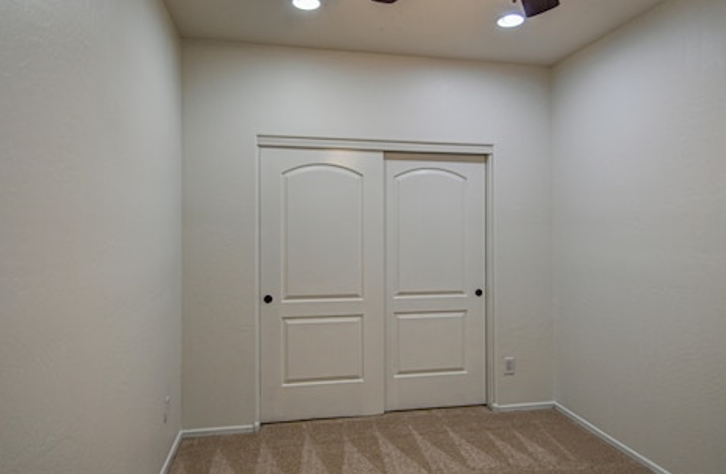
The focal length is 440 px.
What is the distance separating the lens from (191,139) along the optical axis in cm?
293

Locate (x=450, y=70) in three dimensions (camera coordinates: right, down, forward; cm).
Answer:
(66, -126, 321)

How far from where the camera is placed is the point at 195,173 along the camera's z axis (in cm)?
294

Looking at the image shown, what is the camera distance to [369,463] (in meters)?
2.63

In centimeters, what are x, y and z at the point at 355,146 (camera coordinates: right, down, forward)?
(-5, -66, 316)

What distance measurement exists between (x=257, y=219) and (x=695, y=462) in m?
2.86

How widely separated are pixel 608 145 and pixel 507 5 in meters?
1.13

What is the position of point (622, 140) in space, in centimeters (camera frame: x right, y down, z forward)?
(163, -61, 266)

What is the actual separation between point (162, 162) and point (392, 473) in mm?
2148

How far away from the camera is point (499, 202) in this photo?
3.32m

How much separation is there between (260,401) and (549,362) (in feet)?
7.16

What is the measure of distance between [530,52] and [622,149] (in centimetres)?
98

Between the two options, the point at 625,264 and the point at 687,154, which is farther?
the point at 625,264

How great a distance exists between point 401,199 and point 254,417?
183 centimetres

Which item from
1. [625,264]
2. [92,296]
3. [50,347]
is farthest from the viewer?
[625,264]

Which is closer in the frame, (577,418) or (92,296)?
(92,296)

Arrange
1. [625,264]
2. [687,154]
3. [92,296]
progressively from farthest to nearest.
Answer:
[625,264], [687,154], [92,296]

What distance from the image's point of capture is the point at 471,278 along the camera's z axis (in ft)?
11.1

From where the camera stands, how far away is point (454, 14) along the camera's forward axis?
250 cm

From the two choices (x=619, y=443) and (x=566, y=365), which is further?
(x=566, y=365)

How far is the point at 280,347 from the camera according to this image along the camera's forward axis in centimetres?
316

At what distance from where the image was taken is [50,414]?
1241mm

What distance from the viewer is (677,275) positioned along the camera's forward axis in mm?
2320
